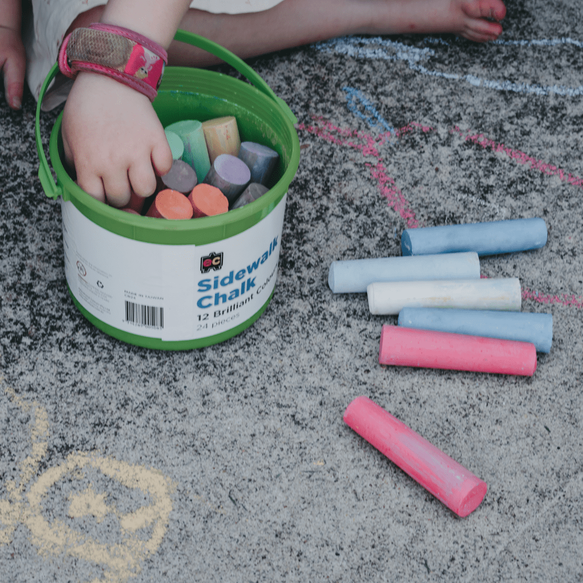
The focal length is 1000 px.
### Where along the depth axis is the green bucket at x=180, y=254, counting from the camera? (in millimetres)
593 mm.

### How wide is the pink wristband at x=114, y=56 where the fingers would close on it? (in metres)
0.030 m.

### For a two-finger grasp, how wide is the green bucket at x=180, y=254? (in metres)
0.161 m.

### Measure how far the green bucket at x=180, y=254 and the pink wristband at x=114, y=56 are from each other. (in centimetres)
12.2 cm.

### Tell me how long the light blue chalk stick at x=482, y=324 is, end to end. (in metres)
0.103 m.

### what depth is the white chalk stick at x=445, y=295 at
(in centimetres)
68.7 cm.

